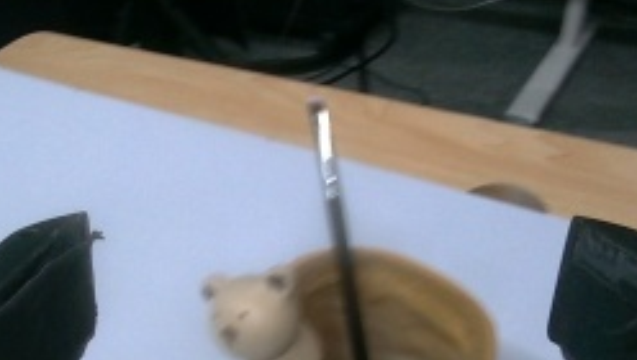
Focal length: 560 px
Distance, pixel x=247, y=91 to pixel x=260, y=96, in millimetres?
Answer:
15 millimeters.
Quick one: depth of pixel x=26, y=42?
(A) 608 millimeters (B) 2852 millimeters (C) 6181 millimeters (D) 1316 millimeters
Answer:
A
Is pixel x=586, y=147 less than 200 millimeters away from where the picture was taken?
(A) No (B) Yes
Answer:
A
What's the distance from my viewpoint to pixel x=484, y=204?
(A) 471 millimeters (B) 318 millimeters (C) 145 millimeters (D) 215 millimeters
Answer:
B
Find the distance between pixel x=301, y=27 and the camera.
(A) 2257 millimeters (B) 1592 millimeters (C) 1123 millimeters
Answer:
B
How far is pixel x=247, y=91 from me, looking through this camera?
(A) 995 millimeters (B) 476 millimeters
Answer:
B
Say whether pixel x=260, y=96 sits closer to the lens than pixel x=253, y=281 does.
(A) No (B) Yes
Answer:
A
What distance separates pixel x=253, y=281 from pixel x=586, y=147?
(A) 146 millimeters (B) 73 millimeters (C) 294 millimeters
Answer:
C
